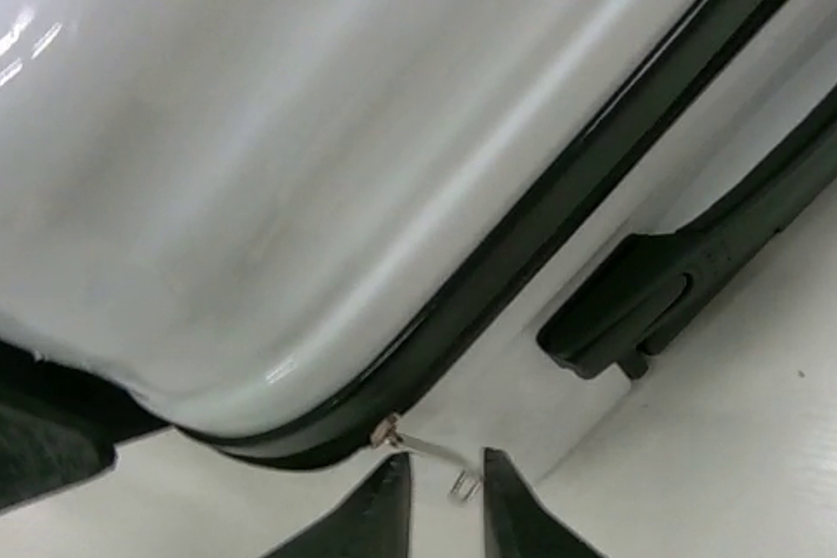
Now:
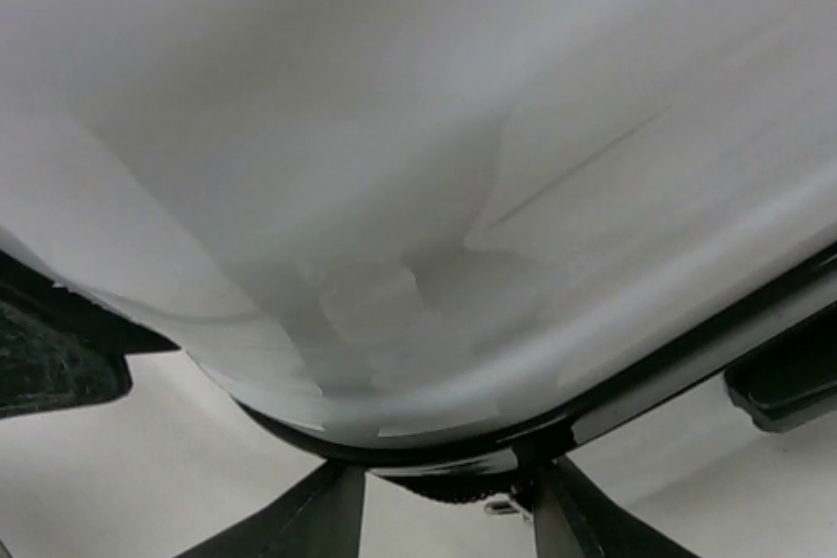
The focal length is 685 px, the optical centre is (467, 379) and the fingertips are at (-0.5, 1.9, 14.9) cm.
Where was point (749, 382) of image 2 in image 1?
[549, 338]
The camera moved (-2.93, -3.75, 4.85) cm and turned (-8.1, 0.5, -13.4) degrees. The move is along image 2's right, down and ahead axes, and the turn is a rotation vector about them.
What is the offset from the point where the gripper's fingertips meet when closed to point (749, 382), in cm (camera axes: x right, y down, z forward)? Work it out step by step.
In image 1: (549, 338)
Lens distortion: small
With the camera's turn undone = (549, 338) rotated by (8.1, -0.5, 13.4) degrees = (563, 260)
Parallax in x = 563 − 749 = -186 px
Pixels from centre = 563 − 467 = 96 px
Depth = (focal length × move right − pixels from centre × move ahead) / parallax = (685 × (-2.93) − 96 × 4.85) / (-186) = (-2007.05 − 465.6) / (-186) = -2472.65 / (-186) = 13.3 cm
Right of the camera = (x − centre x) × depth / focal length = (749 − 467) × 13.3 / 685 = 5.5 cm
Down from the camera = (y − centre y) × depth / focal length = (382 − 379) × 13.3 / 685 = 0.1 cm
Offset = (right, down, depth) − fingertips = (5.5, 0.1, 13.3) − (-0.5, 1.9, 14.9) = (6.0, -1.8, -1.6) cm
Is that point where the fingertips would close? no
